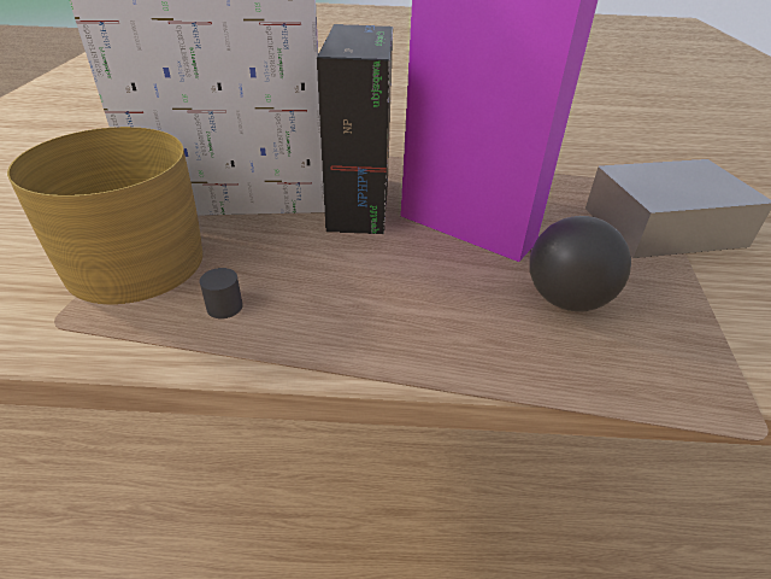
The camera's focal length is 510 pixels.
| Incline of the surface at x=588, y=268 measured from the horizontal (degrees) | 60° |
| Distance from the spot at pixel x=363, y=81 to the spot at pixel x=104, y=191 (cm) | 22.5 centimeters |
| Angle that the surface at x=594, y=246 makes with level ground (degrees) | 35° |
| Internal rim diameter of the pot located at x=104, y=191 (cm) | 10.6 centimeters |
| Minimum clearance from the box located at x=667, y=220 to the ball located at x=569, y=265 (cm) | 5.6 centimeters |
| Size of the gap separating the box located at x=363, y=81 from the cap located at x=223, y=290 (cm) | 10.6 centimeters |
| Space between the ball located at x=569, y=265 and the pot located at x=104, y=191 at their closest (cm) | 24.6 centimeters |
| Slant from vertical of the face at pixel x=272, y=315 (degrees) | 90° |
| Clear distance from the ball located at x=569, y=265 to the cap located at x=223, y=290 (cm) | 20.3 centimeters |
